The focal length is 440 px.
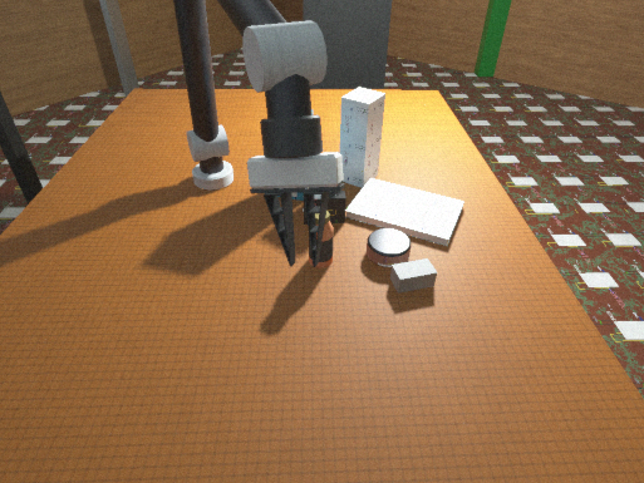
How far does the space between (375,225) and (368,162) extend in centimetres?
17.5

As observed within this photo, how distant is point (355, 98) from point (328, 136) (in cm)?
33.9

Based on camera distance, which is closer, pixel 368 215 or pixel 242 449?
pixel 242 449

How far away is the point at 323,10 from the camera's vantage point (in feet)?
8.630

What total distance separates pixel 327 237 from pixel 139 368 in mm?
361

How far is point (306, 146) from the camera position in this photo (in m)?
0.512

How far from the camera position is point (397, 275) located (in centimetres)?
76.9

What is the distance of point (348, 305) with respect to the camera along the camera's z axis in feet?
2.485

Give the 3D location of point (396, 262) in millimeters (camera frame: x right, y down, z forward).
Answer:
(140, 39, 821)

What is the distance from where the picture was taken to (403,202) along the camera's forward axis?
0.972m

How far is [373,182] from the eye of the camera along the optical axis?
103.7 cm

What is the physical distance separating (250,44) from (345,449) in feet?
1.665

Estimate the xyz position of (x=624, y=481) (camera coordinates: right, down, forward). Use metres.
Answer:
(0.369, 0.291, 0.536)

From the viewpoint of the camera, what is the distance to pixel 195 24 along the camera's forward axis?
79.0cm

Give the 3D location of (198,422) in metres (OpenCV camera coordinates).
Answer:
(-0.163, 0.239, 0.597)

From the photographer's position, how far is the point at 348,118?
964 mm

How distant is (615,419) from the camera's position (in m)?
0.597

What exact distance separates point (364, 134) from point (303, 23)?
0.480 metres

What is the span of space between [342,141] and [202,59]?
0.346m
